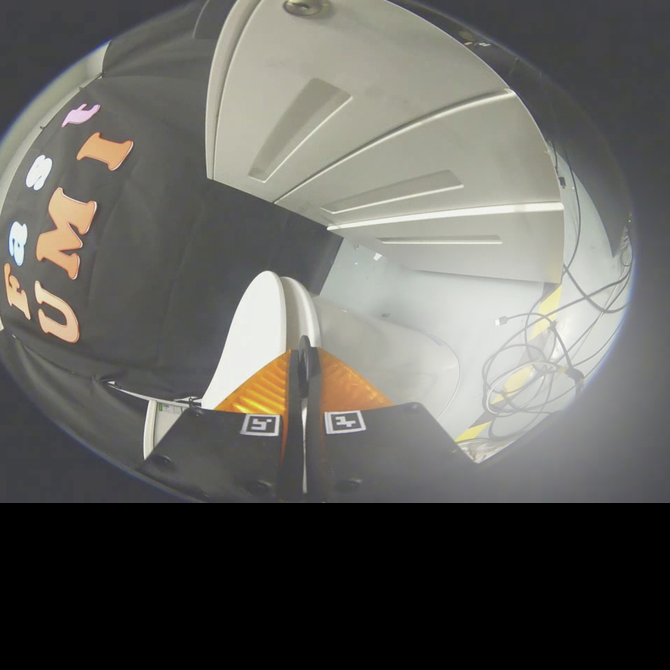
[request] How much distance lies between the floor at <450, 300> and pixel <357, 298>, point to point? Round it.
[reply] Around 39 cm
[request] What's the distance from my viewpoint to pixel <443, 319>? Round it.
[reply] Around 53 cm
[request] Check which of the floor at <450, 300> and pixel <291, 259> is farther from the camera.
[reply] Pixel <291, 259>
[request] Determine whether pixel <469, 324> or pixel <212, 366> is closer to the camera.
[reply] Pixel <469, 324>
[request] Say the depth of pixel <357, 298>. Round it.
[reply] Around 86 cm
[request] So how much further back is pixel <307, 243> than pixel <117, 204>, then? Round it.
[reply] Around 58 cm
